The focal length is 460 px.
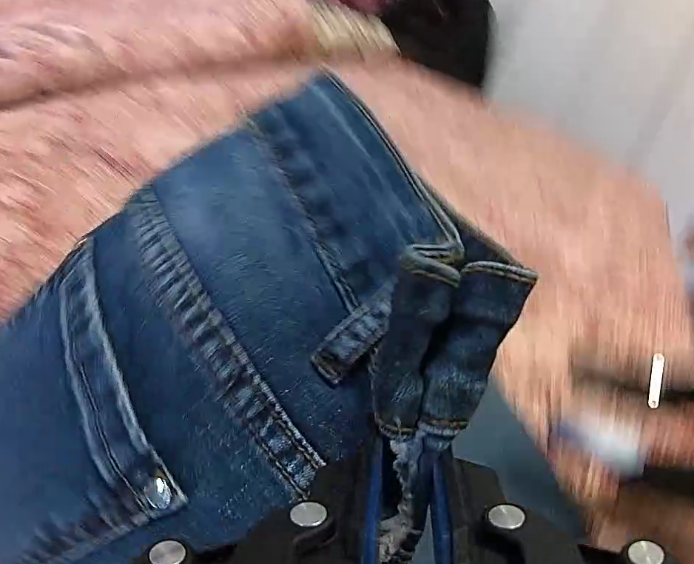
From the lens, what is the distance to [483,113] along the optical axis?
48.82 inches

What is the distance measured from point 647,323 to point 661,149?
192.1 centimetres

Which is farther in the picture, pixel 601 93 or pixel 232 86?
pixel 601 93

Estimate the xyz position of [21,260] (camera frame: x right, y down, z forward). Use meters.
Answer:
(-0.256, -0.023, 0.291)

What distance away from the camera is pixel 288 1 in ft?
3.049

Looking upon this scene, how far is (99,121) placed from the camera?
530 millimetres

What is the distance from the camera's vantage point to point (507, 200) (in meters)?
0.667

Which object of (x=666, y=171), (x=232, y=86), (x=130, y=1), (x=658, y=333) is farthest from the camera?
(x=666, y=171)

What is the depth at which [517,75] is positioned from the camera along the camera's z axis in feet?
6.784

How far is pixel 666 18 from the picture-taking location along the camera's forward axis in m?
1.517

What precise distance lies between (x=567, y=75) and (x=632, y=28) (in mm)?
444

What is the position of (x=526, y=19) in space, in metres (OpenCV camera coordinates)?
(0.867, -1.369, 1.926)

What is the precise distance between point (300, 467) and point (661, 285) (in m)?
0.660

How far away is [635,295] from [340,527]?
58.2cm

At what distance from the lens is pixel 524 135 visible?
1.185 m

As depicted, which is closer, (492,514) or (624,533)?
(492,514)

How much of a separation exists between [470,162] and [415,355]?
74.0 centimetres

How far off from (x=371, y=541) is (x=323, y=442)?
0.059 m

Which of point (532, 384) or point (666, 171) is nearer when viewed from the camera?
point (532, 384)

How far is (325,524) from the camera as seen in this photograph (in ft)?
0.236

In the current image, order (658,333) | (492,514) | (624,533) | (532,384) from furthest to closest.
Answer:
(658,333), (532,384), (624,533), (492,514)

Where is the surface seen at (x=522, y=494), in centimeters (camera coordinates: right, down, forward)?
(10.4, 12.8, 23.9)

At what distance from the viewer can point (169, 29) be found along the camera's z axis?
28.98 inches
